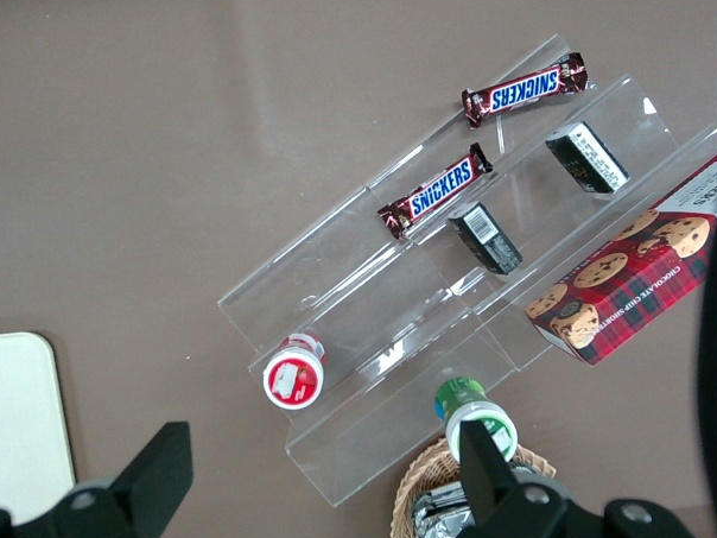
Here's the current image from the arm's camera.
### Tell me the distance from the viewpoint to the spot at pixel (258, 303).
58.3 centimeters

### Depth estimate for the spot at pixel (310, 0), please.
54.8 centimeters

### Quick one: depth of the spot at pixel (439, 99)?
56.5 centimeters

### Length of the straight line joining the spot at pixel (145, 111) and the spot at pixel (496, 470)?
58.0 centimeters

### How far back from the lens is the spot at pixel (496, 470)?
11.2 centimeters

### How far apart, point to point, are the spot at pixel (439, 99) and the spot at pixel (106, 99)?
39.4 centimeters

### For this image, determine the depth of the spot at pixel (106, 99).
55.7 centimeters

